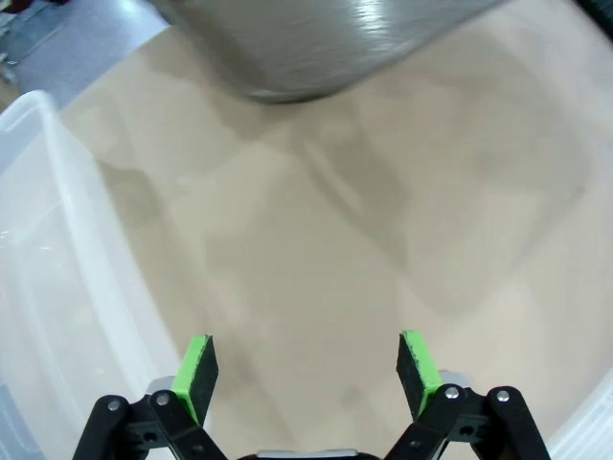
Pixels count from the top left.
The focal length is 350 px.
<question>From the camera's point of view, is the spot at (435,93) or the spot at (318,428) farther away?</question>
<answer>the spot at (435,93)</answer>
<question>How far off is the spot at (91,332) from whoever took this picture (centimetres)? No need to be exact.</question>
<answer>26 cm</answer>
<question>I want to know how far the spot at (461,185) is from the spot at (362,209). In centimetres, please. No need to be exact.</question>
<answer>9 cm</answer>
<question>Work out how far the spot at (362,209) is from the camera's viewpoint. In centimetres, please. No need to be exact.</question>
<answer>27 cm</answer>
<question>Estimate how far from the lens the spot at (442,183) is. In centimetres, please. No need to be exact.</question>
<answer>27 cm</answer>
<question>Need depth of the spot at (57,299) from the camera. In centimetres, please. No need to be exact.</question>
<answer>27 cm</answer>
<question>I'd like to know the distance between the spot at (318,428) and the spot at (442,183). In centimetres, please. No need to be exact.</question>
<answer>22 cm</answer>
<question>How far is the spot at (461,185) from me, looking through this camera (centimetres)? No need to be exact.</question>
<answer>27 cm</answer>
